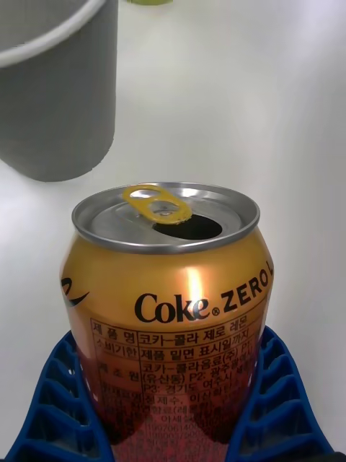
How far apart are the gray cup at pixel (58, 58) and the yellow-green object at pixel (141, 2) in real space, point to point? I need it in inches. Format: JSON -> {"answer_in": 14.0}
